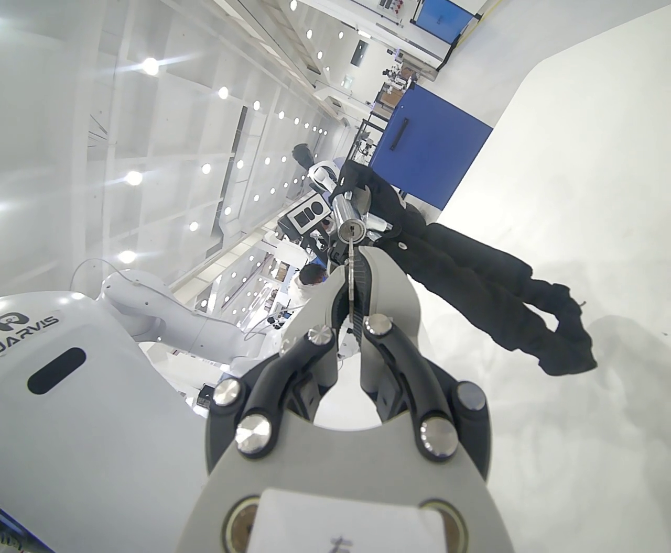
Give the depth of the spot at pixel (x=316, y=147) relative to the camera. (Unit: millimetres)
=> Close to 6009 mm.
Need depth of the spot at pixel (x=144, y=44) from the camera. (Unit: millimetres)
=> Approximately 2640 mm.
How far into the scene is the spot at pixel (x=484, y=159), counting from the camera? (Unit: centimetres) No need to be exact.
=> Its depth is about 59 cm.
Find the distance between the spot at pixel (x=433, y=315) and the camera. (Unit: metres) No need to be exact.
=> It's about 0.47 m away.
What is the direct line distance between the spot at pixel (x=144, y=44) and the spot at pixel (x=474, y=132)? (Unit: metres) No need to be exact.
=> ~3.80 m
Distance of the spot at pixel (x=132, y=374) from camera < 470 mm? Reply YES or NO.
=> YES
